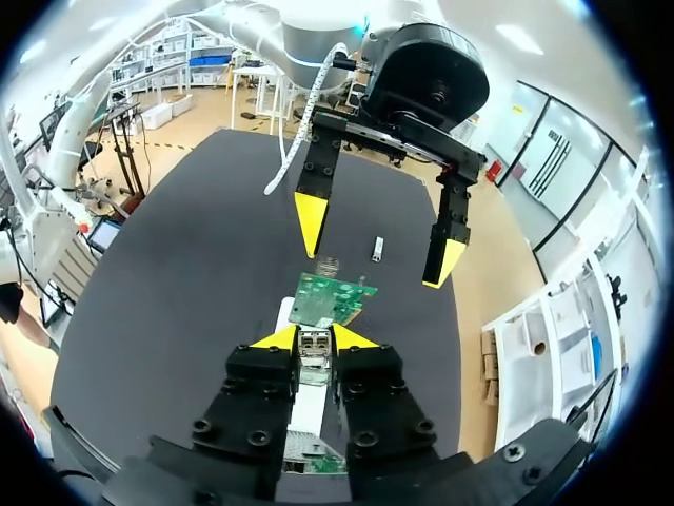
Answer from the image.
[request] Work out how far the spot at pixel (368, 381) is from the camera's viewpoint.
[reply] 7.8 cm
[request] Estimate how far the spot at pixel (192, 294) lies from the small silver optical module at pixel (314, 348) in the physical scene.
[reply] 25.1 cm
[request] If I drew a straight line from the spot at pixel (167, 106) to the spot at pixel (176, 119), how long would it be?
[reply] 24.3 cm
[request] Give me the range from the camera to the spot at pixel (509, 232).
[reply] 223.0 cm
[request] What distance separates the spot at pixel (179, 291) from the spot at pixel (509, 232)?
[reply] 338.0 cm
